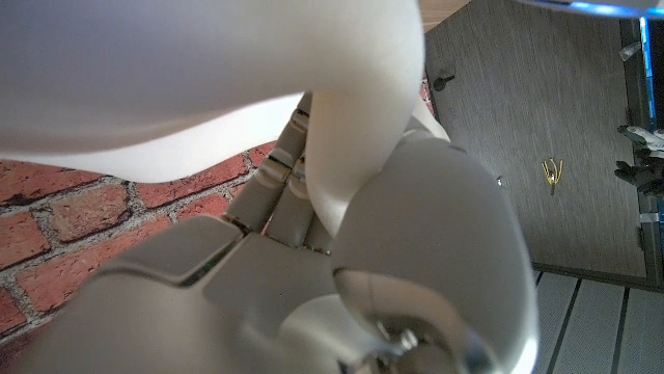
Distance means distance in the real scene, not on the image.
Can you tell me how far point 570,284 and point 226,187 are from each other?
2215 mm

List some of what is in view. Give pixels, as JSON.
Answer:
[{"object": "foam", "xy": [198, 73]}]

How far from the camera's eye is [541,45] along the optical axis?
1.306 meters

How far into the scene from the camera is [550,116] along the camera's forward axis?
4.595 feet

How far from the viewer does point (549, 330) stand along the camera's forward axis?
4.525ft

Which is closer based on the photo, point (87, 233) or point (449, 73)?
point (87, 233)

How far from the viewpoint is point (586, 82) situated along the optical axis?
125.4 cm

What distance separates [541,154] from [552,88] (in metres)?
0.369

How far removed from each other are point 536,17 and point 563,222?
1208mm

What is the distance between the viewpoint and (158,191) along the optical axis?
392 mm

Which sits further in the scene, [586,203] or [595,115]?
[586,203]

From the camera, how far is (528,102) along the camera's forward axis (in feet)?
4.710

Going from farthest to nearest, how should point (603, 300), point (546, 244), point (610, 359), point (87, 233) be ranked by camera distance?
point (546, 244)
point (603, 300)
point (610, 359)
point (87, 233)

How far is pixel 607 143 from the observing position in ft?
4.241

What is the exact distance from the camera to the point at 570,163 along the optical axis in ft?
4.691

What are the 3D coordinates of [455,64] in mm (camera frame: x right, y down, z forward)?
(831, -837, 1607)

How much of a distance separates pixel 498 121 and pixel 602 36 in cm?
54.5

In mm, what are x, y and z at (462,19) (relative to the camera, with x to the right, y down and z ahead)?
(805, -1041, 1479)
